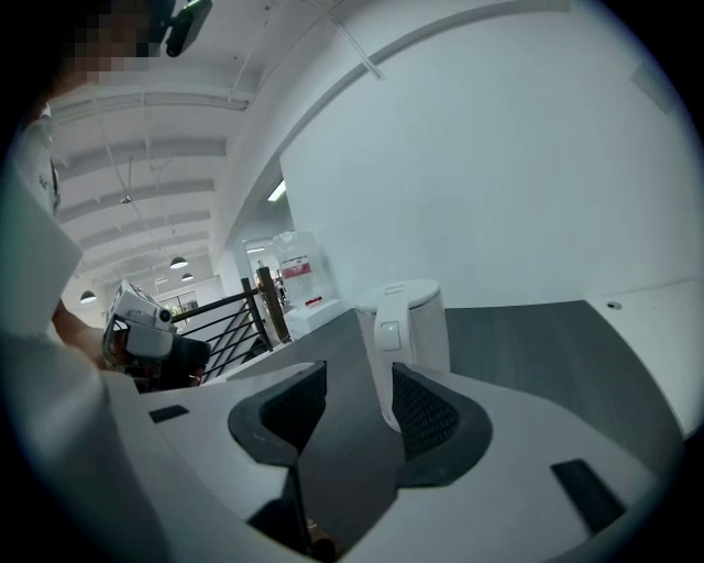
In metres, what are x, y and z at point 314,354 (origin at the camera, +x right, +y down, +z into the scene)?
(-0.154, 0.286, 0.608)

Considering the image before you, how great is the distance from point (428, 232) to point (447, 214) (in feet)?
0.36

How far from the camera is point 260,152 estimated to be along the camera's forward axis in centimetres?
132.1

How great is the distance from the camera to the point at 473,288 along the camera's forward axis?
0.60 meters

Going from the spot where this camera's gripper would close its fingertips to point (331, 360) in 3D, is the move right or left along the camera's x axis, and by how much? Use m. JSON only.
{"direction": "left", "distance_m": 0.069}

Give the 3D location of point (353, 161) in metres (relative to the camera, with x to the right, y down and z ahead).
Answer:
(0.002, -0.663, 0.785)

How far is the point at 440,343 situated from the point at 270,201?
5.18 meters

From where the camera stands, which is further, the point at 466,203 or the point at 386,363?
the point at 466,203

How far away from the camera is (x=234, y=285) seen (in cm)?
427.8

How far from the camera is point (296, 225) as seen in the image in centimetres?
128.5

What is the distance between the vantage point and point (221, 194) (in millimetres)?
2799

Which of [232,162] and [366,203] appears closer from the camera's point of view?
[366,203]

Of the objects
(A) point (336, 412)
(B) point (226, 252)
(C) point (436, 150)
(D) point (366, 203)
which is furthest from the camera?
(B) point (226, 252)

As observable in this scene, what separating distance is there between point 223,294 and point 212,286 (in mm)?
428

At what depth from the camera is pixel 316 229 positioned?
113.1cm

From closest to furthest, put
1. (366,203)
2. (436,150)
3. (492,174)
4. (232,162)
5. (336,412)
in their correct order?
(336,412) < (492,174) < (436,150) < (366,203) < (232,162)

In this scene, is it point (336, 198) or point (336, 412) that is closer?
point (336, 412)

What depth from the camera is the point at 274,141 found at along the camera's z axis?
1.12 m

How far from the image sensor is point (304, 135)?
95.8 centimetres

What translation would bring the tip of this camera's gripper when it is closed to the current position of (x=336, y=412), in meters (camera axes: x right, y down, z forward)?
(-0.032, 0.246, 0.210)

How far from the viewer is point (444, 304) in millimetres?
702

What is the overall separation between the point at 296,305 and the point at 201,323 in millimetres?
3033

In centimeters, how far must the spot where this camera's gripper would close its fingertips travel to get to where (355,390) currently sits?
35.1

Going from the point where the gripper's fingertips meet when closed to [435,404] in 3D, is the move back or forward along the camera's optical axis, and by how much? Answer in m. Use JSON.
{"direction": "back", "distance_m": 0.045}

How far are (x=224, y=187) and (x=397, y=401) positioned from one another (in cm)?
404.2

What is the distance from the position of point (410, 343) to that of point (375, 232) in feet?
2.49

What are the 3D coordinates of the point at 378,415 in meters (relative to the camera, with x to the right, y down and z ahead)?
(0.054, 0.279, 0.288)
